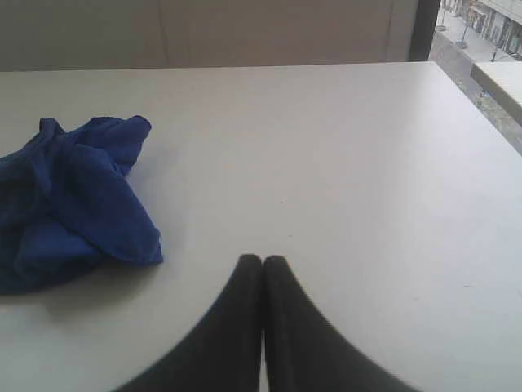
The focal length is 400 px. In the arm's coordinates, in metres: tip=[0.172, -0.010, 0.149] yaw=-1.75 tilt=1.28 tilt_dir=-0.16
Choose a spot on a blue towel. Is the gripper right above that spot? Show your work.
Blue towel: at (73, 216)
Where the gripper would land: below the image
Gap right in the image ≈ -0.156 m
Gap up in the image ≈ 0.167 m
Image right, in the arm's axes = (cos(yaw), sin(yaw)) = (cos(-1.75), sin(-1.75)) = (-0.178, -0.984)
Image up, in the arm's axes = (-sin(yaw), cos(yaw)) = (0.984, -0.178)
Move = gap right × image right + gap up × image up = -0.156 × (-0.178, -0.984) + 0.167 × (0.984, -0.178) = (0.192, 0.124) m
Target = tip + move = (0.172, -0.010) + (0.192, 0.124) = (0.364, 0.114) m
Length of the move = √(0.192² + 0.124²) = 0.229 m
Lined up (within 0.02 m)? 0.229 ≥ 0.02, so no
